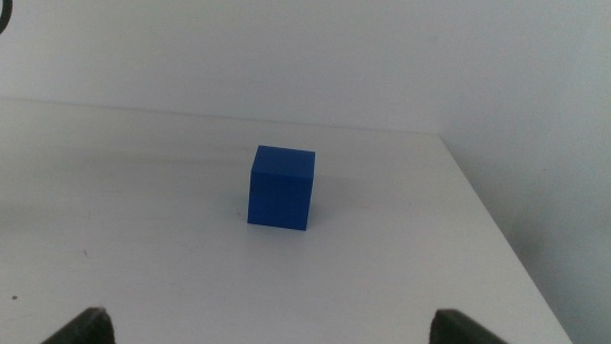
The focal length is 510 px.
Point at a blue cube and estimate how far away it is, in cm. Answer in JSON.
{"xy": [282, 187], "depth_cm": 42.1}
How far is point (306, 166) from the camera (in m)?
0.432
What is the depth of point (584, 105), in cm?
57.3
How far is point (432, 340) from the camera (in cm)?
11.6
